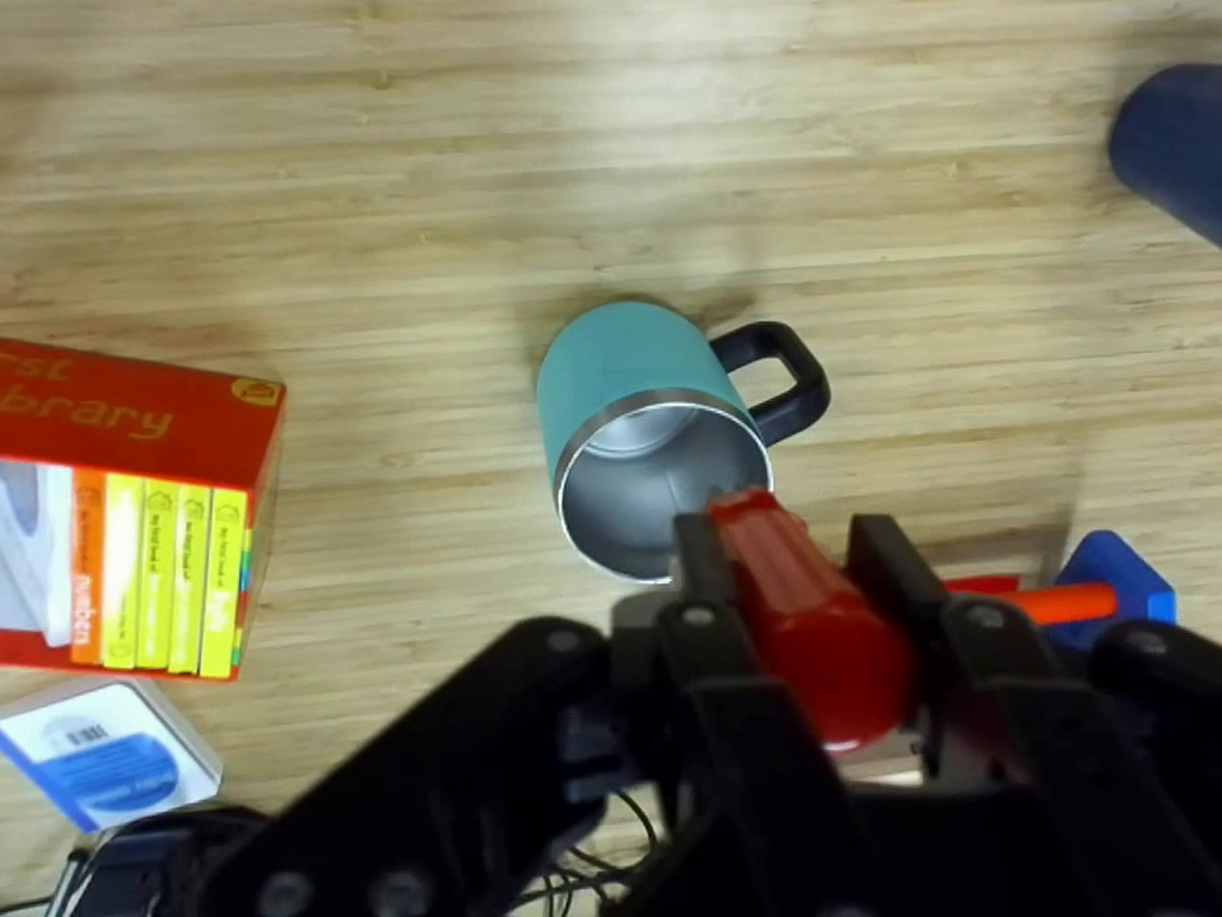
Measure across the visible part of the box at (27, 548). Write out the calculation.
Physical span ≈ 13.9 cm
Edge pixels: (16, 664), (47, 347)
Apparent span = √((47 − 16)² + (664 − 347)²) = 319 px
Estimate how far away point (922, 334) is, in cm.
48.7
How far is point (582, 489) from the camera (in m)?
0.422
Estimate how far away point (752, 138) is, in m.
0.421
